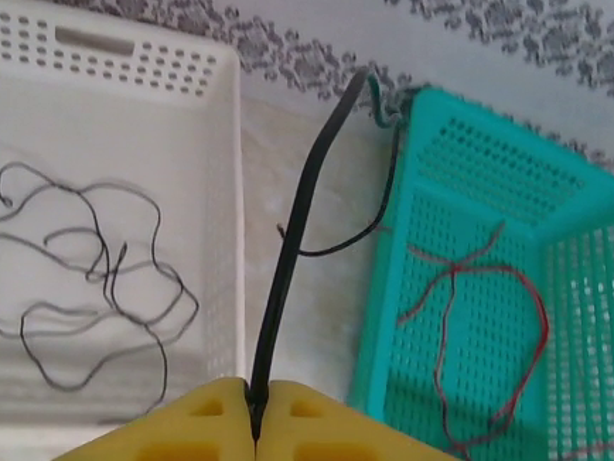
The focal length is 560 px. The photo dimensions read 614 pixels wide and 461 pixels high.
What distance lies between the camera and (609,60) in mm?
513

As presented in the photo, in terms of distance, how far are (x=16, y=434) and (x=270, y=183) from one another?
32.4cm

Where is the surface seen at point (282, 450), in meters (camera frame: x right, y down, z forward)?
(-0.003, 0.027, 0.070)

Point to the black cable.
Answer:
(297, 218)

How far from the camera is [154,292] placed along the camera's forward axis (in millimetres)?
456

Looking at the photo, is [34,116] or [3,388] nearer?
[3,388]

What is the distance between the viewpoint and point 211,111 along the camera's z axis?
20.99 inches

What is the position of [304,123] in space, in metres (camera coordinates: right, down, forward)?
(-0.003, -0.116, 0.605)

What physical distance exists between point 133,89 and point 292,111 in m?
0.17

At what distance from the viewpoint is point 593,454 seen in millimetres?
506

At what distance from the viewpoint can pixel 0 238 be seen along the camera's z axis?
0.42 metres

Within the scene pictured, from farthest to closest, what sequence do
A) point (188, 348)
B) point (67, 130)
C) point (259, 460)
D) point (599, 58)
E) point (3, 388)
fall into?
point (599, 58) → point (67, 130) → point (188, 348) → point (3, 388) → point (259, 460)

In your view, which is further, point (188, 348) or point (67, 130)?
point (67, 130)

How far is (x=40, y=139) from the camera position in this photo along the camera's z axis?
468 millimetres

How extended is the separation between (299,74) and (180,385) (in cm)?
31.6

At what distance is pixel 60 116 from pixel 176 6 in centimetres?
14.6

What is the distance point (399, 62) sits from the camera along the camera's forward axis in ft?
1.75

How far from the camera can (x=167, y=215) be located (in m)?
0.49
